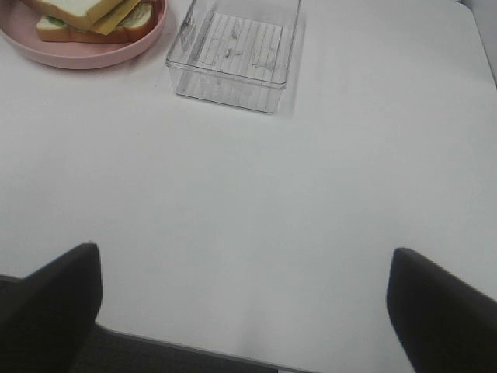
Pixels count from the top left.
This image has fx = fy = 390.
Q: Operator question: how far should I jog the arm left/right and up/down to center on the bread slice located at (137,25)?
A: 0.127 m left, then 0.070 m up
Q: Shift the hand to face the cheese slice located at (104,26): how much over and up or down?
A: 0.161 m left, then 0.068 m up
Q: Checking: how far is the cheese slice located at (104,26) from my camera right now?
A: Approximately 0.460 m
